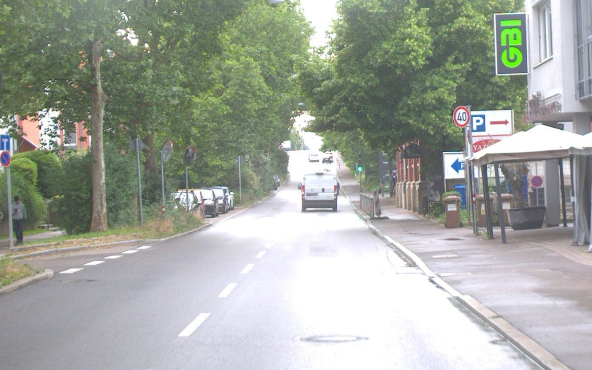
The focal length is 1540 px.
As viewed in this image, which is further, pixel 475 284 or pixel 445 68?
pixel 445 68

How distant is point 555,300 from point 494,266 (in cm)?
863

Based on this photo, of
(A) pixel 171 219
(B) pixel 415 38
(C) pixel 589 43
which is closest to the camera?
(C) pixel 589 43

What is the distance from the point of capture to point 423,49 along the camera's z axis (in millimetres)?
59579

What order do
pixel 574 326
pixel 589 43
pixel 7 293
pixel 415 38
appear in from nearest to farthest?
1. pixel 574 326
2. pixel 7 293
3. pixel 589 43
4. pixel 415 38

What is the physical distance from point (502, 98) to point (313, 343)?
154ft

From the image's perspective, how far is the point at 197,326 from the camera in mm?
16572

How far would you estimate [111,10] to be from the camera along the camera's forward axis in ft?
137

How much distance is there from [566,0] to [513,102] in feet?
66.7

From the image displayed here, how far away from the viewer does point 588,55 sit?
1534 inches

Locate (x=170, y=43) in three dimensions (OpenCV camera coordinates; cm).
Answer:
(-460, -517, 5670)

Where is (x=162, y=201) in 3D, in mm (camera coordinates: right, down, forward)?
(-5036, 625, 58046)

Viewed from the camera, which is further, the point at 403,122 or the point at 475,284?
the point at 403,122

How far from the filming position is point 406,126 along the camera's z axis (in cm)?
6216

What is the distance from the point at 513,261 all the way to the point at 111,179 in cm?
2072

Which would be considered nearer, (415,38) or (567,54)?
(567,54)

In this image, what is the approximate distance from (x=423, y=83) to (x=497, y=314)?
147 feet

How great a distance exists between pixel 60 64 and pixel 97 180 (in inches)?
148

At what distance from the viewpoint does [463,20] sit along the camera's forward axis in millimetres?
61403

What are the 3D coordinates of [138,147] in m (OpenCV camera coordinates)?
(-5.21, -1.24, 50.91)

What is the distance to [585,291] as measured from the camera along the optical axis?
65.0ft

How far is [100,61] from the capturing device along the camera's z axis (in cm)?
4695

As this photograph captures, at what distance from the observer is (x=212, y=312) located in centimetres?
1856
